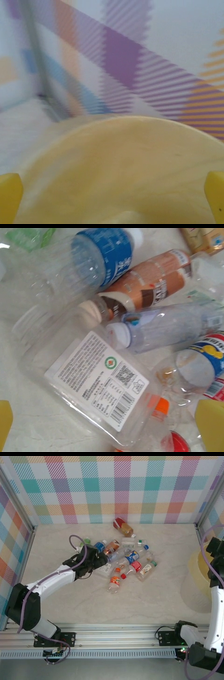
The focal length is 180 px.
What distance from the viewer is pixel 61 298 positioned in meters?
0.179

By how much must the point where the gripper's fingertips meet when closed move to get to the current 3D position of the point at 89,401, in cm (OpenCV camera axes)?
(-1.6, 2.1, 7.6)

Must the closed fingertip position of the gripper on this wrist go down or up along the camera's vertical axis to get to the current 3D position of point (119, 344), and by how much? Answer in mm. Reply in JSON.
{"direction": "up", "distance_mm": 30}

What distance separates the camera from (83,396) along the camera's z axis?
16.7 centimetres

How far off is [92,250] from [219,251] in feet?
0.799

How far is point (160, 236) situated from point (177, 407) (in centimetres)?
28.4

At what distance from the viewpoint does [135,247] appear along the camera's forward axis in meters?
0.239

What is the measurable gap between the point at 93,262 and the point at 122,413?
156mm

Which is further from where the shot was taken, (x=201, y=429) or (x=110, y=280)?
(x=110, y=280)

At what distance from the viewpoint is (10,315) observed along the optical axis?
196 mm

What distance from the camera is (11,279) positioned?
0.667ft

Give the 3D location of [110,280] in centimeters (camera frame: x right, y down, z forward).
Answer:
(-0.2, -7.1, 22.0)

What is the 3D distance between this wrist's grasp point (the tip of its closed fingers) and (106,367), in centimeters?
9.0

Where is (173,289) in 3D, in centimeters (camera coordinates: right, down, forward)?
(8.1, -6.6, 24.6)

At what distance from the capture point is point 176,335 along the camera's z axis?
0.246m

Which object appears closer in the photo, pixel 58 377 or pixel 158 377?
pixel 58 377

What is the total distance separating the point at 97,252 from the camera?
0.618 ft

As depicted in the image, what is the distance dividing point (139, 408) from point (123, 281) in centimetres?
14.5

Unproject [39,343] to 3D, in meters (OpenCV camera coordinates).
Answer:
(-0.067, 0.004, 0.165)

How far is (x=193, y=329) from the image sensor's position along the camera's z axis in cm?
25.6

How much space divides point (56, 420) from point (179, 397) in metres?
0.153

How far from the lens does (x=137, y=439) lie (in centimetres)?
18.4

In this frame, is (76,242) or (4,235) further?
(4,235)

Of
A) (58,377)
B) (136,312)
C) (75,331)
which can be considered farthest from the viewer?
(136,312)

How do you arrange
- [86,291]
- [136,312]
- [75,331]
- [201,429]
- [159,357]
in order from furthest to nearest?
[159,357]
[136,312]
[86,291]
[75,331]
[201,429]

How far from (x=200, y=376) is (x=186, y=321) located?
0.073 metres

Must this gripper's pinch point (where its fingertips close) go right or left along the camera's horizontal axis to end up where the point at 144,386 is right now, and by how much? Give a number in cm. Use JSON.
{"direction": "right", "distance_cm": 3.8}
